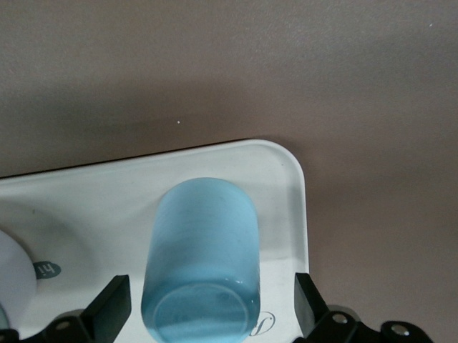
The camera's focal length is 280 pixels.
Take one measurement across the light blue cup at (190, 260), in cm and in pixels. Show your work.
Physical size ≈ 5.8 cm
Endpoints: (148, 260), (258, 260)
Size in pixels = 258 − 148 = 110 px
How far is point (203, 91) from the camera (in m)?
0.176
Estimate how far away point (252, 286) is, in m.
0.130
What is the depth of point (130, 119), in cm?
17.9
